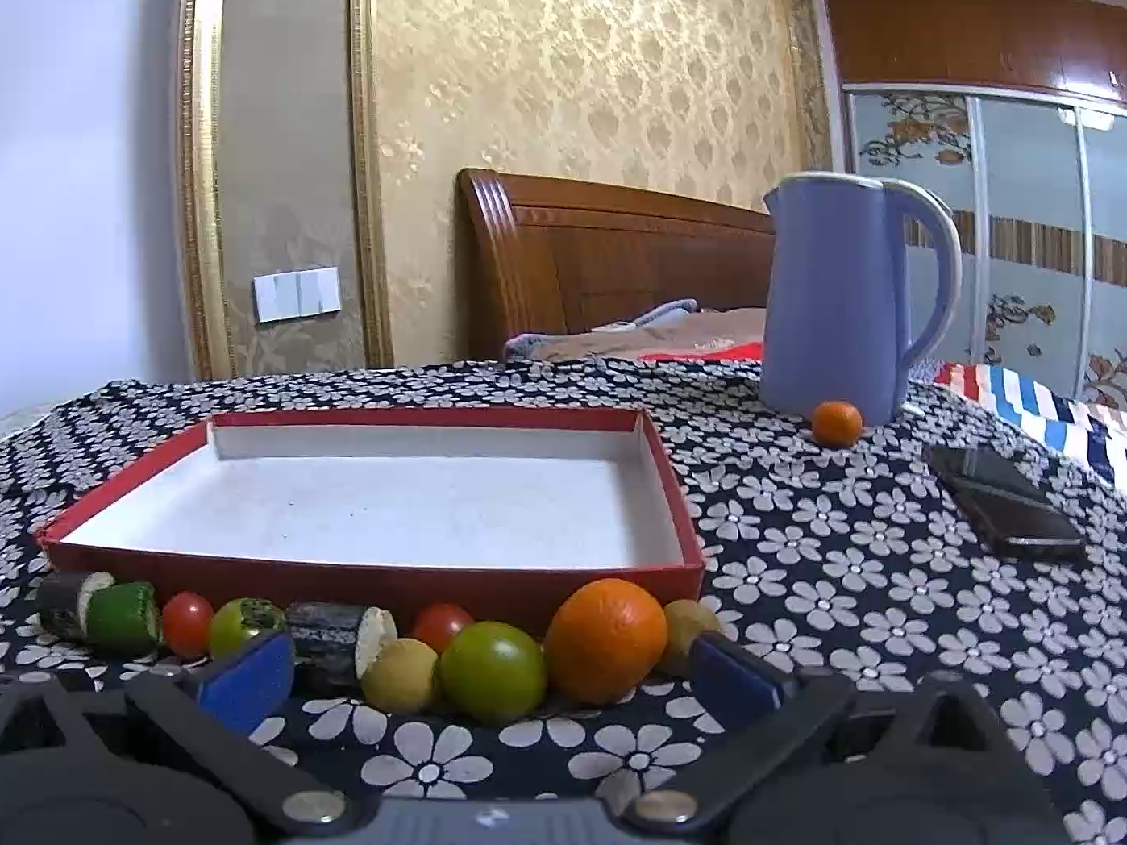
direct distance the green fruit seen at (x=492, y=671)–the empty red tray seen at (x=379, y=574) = 3 in
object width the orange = 2 in
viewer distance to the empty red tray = 9 in
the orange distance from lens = 7 in
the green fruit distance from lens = 7 in
